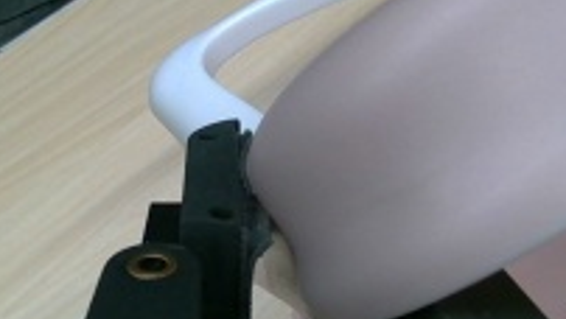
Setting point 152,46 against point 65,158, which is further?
point 152,46

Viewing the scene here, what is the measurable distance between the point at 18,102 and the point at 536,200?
0.401 metres

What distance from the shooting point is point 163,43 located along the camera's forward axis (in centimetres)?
41.4

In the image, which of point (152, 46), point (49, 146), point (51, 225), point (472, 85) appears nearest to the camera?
point (472, 85)

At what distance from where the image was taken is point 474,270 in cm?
6.9

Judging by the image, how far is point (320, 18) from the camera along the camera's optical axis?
40.9cm

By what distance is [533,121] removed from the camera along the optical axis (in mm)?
66

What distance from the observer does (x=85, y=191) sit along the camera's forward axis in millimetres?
370

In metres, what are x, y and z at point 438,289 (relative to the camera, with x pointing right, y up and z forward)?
(0.017, -0.015, 0.071)

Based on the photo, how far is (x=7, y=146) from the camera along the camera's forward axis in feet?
1.281

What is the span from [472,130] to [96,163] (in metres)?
0.341

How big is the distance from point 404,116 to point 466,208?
1.2 centimetres

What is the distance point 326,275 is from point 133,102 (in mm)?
341

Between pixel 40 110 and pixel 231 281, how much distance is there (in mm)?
360

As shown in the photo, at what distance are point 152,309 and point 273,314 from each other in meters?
0.269

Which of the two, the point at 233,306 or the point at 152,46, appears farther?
the point at 152,46

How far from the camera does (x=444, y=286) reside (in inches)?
2.77

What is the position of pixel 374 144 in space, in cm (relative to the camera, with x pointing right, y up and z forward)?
(1.0, 0.2, 6.9)

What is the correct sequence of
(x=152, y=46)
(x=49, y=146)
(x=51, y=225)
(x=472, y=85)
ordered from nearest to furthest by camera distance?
1. (x=472, y=85)
2. (x=51, y=225)
3. (x=49, y=146)
4. (x=152, y=46)

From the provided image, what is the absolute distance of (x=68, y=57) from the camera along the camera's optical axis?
0.418m

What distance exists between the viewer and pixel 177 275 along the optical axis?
72mm

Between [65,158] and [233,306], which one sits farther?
[65,158]

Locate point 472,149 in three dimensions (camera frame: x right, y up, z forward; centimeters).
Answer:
(2.0, 0.1, 6.7)
